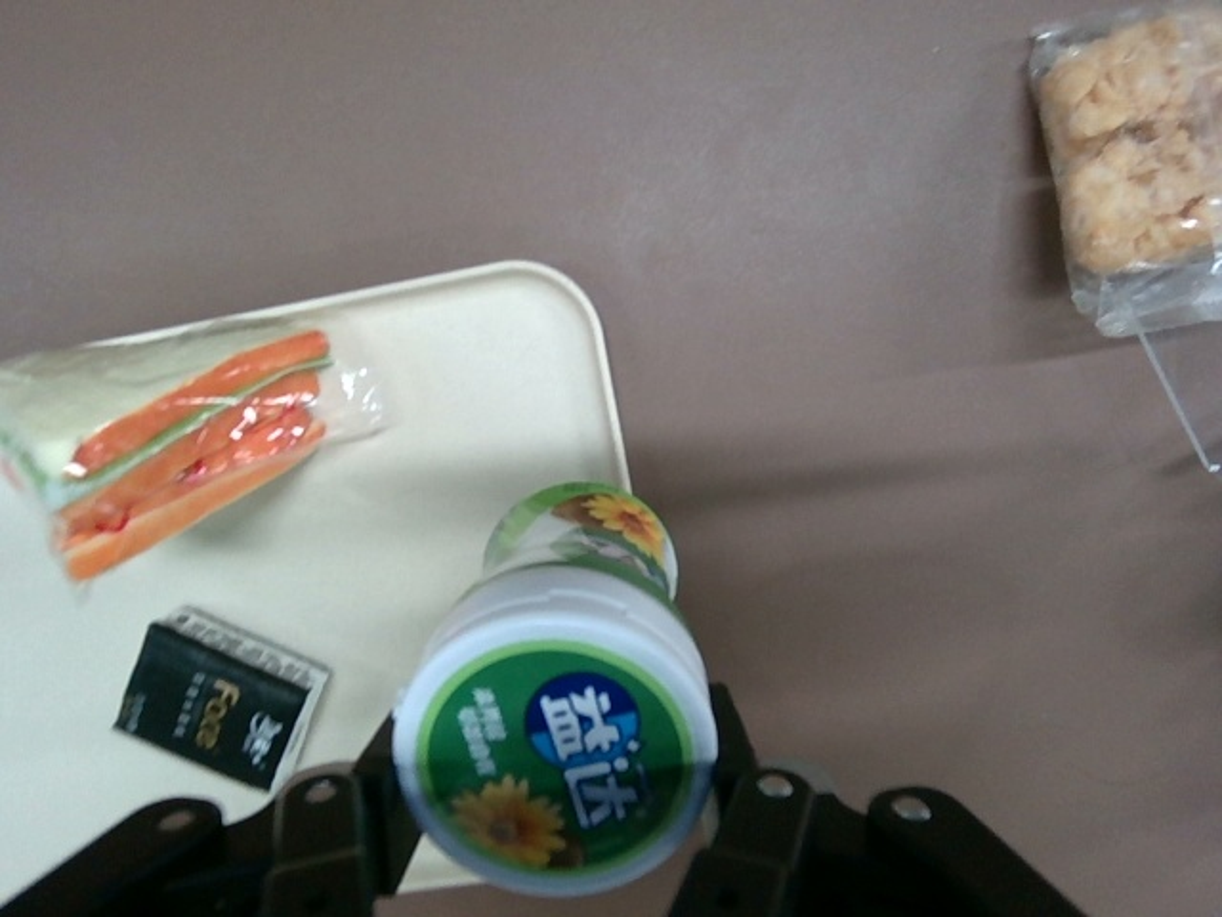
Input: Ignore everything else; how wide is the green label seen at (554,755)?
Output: 45 mm
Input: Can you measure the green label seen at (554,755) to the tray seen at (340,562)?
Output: 230 mm
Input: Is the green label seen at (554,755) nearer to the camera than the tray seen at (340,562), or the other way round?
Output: the green label
